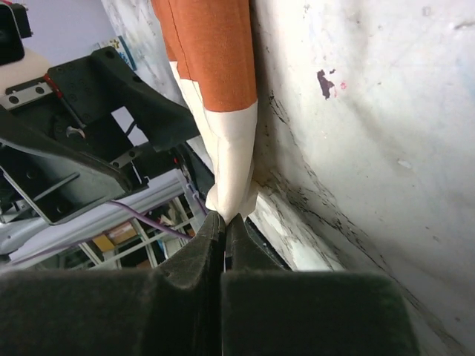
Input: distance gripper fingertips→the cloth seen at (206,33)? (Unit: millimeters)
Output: 89 millimeters in a straight line.
